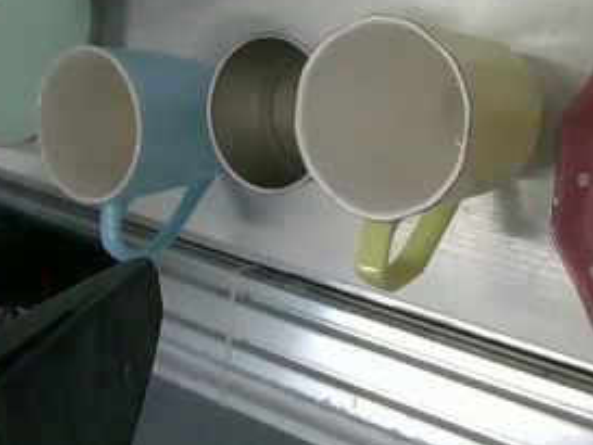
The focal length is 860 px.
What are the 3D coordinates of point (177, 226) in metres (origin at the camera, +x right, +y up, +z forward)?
(-0.068, -0.002, 0.511)

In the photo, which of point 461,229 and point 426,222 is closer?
point 426,222

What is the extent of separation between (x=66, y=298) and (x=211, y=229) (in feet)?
1.420

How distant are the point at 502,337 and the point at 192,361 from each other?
0.743ft

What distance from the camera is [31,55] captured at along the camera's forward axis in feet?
2.106

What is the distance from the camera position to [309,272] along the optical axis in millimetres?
517

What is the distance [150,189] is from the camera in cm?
47.1

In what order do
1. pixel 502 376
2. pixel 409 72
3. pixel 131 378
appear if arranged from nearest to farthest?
pixel 131 378
pixel 409 72
pixel 502 376

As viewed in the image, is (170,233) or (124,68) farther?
(170,233)

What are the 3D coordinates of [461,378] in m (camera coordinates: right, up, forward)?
(0.090, -0.084, 0.458)

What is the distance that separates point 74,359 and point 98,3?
0.516 metres

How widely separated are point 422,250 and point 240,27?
0.205 meters

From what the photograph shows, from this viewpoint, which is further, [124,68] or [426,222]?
[124,68]

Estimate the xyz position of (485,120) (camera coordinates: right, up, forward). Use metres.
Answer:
(0.075, 0.040, 0.330)

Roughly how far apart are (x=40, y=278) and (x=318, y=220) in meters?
0.247

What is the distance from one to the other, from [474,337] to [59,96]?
26.0 centimetres

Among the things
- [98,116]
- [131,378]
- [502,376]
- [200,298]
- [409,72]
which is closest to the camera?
[131,378]

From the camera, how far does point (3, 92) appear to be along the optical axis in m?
0.658

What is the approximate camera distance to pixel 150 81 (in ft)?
1.487

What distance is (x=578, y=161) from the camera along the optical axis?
1.274 feet

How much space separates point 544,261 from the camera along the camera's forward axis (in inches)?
16.66

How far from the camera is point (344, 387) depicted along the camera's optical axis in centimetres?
50.8

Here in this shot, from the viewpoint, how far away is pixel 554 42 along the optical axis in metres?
0.404
